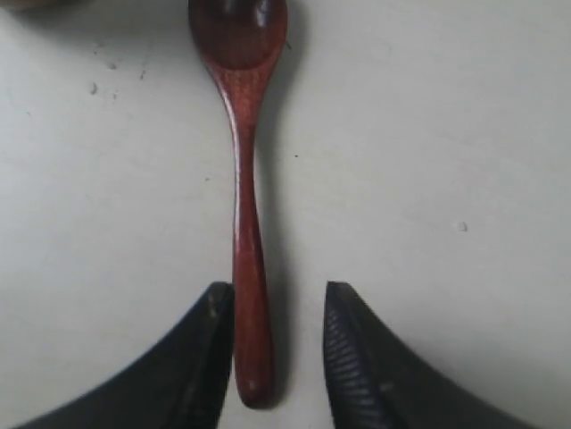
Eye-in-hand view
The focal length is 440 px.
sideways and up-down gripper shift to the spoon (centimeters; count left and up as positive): (+2, +7)
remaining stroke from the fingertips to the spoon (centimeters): 9
